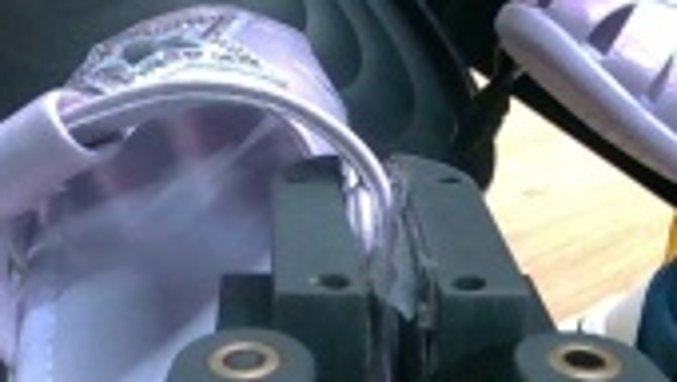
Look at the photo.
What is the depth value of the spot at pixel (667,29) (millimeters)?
Roughly 256 mm
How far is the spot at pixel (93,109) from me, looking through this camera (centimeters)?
Roughly 12 cm
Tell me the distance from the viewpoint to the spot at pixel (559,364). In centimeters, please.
Roughly 8 cm
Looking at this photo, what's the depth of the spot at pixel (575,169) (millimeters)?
Roughly 630 mm
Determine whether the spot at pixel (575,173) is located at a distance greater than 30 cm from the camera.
Yes
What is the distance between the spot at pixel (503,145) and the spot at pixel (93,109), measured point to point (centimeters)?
Roughly 52 cm
